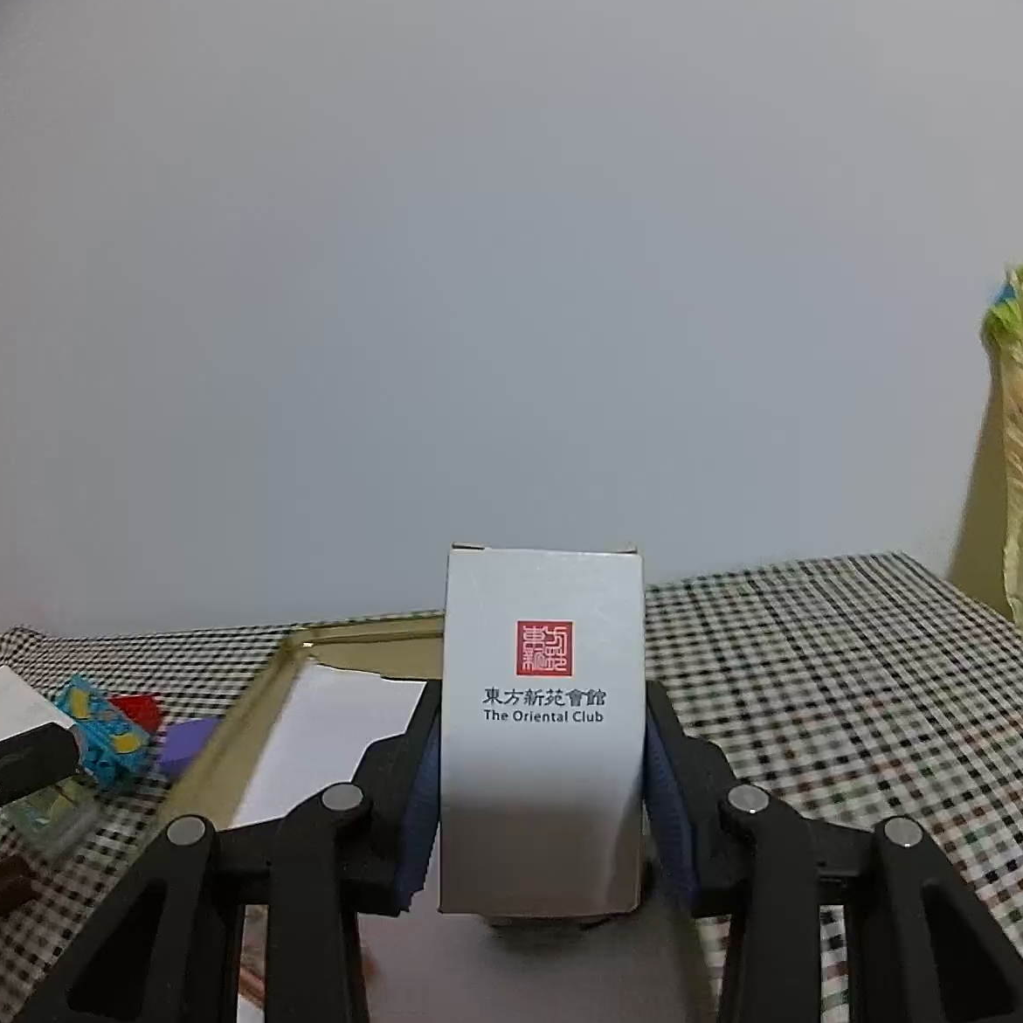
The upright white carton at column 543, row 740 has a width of 4.1 cm.
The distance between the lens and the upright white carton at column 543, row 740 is 10.3 cm.
